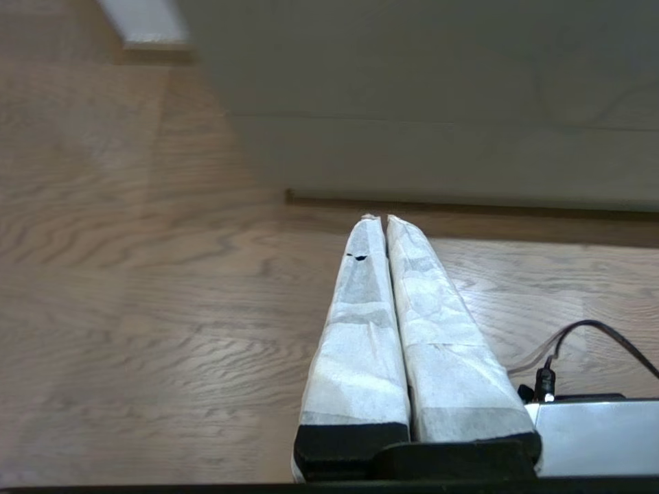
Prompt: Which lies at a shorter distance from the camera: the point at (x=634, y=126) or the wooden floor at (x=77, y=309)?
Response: The point at (x=634, y=126).

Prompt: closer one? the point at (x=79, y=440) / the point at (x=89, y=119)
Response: The point at (x=79, y=440).

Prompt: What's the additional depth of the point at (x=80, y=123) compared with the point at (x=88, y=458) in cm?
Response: 22.0 cm.

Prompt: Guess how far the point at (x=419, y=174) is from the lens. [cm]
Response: 79.3 cm.

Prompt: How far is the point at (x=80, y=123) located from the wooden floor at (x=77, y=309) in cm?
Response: 44.6 cm.

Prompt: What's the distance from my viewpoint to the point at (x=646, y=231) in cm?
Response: 92.7 cm.

